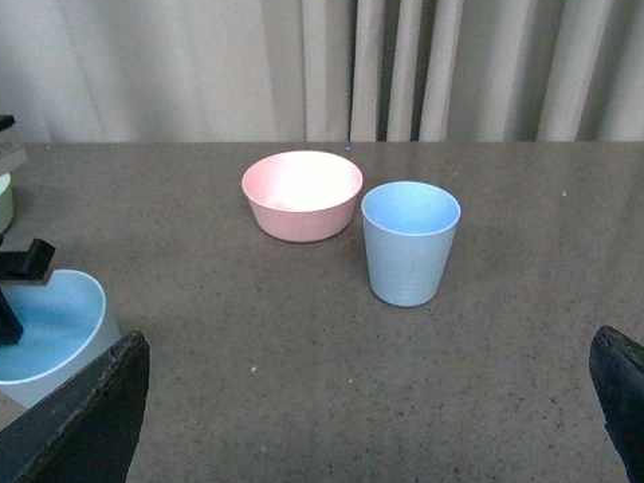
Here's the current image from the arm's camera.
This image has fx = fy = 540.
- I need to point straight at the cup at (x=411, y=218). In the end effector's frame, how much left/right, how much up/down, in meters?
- You'd move 0.066 meters to the right and 0.156 meters down.
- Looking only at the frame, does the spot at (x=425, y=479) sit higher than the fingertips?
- No.
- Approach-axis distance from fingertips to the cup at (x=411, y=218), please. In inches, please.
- The cup at (x=411, y=218): 12.8 inches.
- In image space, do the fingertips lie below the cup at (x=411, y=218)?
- Yes.
